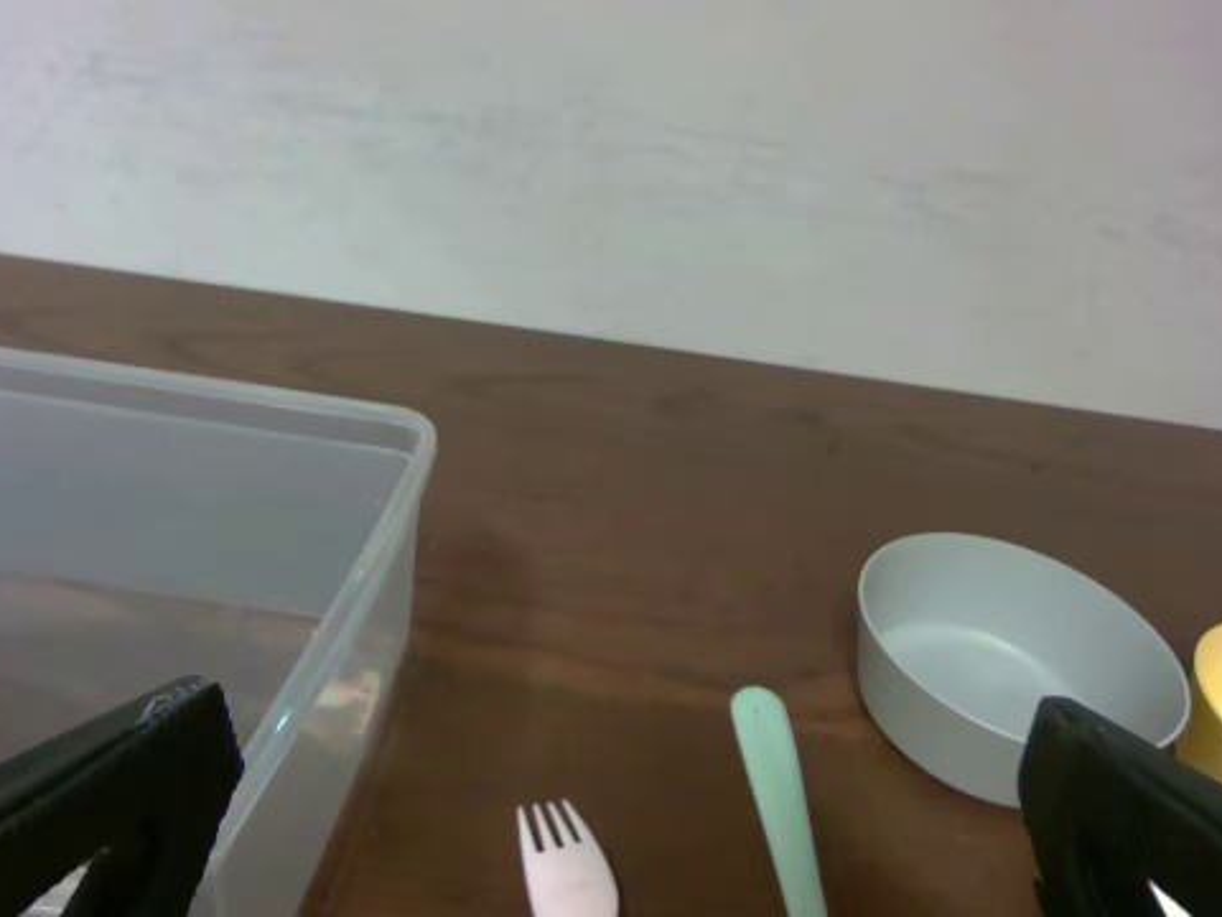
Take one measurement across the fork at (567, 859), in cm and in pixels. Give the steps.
True size ≈ 2.3 cm
Endpoints: (526, 866), (601, 855)
Size in pixels = sqrt((601 - 526)^2 + (866 - 855)^2) = 76 px
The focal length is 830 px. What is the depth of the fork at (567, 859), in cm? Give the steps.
Distance = focal length * true size / size in pixels = 830 * 2.3 / 76 = 25.1 cm
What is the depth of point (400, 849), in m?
0.26
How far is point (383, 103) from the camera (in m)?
0.54
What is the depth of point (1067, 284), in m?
0.57
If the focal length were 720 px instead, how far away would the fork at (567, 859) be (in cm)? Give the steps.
Distance = focal length * true size / size in pixels = 720 * 2.3 / 76 = 21.8 cm
